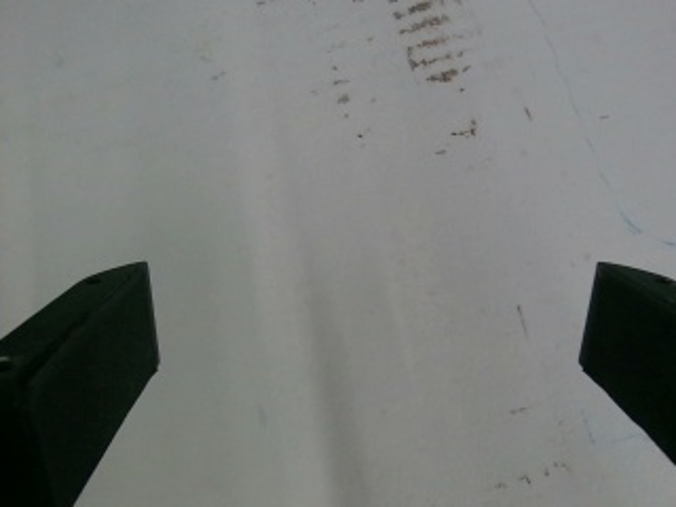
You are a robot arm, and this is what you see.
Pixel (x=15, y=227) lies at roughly 22.1 centimetres from the camera.
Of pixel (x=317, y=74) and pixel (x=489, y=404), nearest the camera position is pixel (x=489, y=404).
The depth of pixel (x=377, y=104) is 23.9 centimetres.
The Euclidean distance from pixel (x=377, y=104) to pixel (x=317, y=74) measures 3.6 centimetres.
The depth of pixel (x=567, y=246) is 22.3 centimetres.
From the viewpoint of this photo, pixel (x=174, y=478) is 19.5 centimetres away.
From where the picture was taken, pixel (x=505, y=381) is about 20.7 centimetres away.
